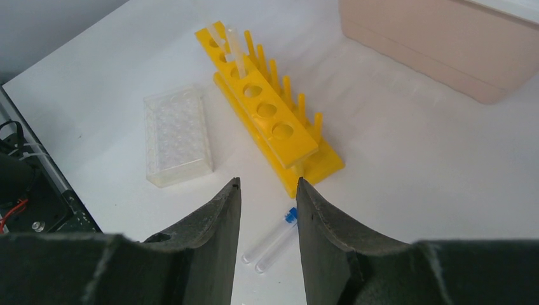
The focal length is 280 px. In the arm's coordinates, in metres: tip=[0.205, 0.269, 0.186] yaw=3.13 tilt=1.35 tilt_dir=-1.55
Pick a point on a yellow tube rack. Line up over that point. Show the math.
Yellow tube rack: pixel (300, 155)
Where the gripper would land: (292, 237)
Offset right in the image ≈ 0.015 m
Offset up in the image ≈ 0.061 m
Image right, in the arm's axes = (cos(yaw), sin(yaw)) = (cos(3.13), sin(3.13)) = (-1.000, 0.012)
Image up, in the arm's axes = (-sin(yaw), cos(yaw)) = (-0.012, -1.000)
Move = offset right × image right + offset up × image up = 0.015 × (-1.000, 0.012) + 0.061 × (-0.012, -1.000) = (-0.016, -0.061) m
New position = tip + move = (0.205, 0.269) + (-0.016, -0.061) = (0.189, 0.208) m
Distance to move = √((-0.016)² + (-0.061)²) = 0.063 m
Lined up before the move (within 0.02 m)? 0.063 ≥ 0.02, so no
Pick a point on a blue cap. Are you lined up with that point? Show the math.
Blue cap: pixel (288, 217)
Where the gripper would land: (292, 237)
Offset right in the image ≈ -0.003 m
Offset up in the image ≈ 0.022 m
Image right, in the arm's axes = (cos(yaw), sin(yaw)) = (cos(3.13), sin(3.13)) = (-1.000, 0.012)
Image up, in the arm's axes = (-sin(yaw), cos(yaw)) = (-0.012, -1.000)
Move = offset right × image right + offset up × image up = -0.003 × (-1.000, 0.012) + 0.022 × (-0.012, -1.000) = (0.003, -0.022) m
New position = tip + move = (0.205, 0.269) + (0.003, -0.022) = (0.208, 0.247) m
Distance to move = √(0.003² + (-0.022)²) = 0.022 m
Lined up (within 0.02 m)? 0.022 ≥ 0.02, so no
